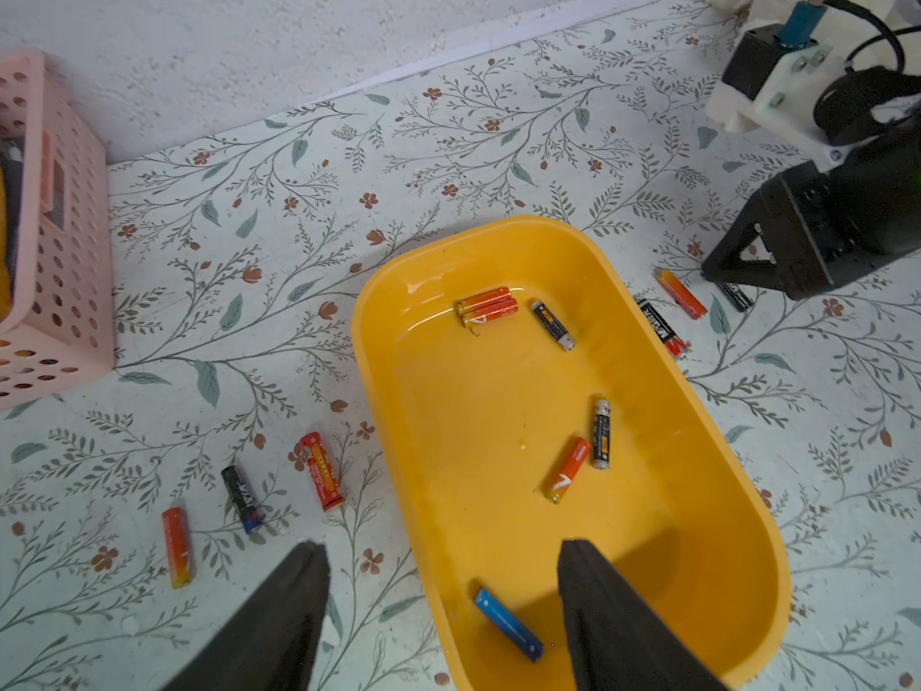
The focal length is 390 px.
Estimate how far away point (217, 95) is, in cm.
37.9
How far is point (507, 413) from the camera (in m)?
0.266
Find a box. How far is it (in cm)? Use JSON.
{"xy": [464, 406], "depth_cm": 26.8}
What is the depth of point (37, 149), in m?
0.266
